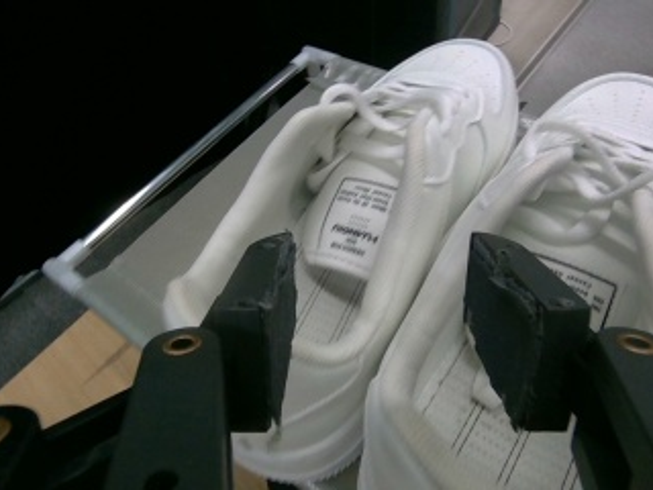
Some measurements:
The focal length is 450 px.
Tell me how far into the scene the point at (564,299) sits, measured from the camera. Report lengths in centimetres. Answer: Estimated at 7.1 centimetres.
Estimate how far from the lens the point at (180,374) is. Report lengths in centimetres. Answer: 6.3 centimetres, roughly.
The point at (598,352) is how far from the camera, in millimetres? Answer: Roughly 66 millimetres from the viewpoint.
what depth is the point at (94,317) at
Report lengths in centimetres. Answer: About 49.9 centimetres.
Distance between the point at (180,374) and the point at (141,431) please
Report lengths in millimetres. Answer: roughly 10 millimetres
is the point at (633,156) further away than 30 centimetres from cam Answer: no
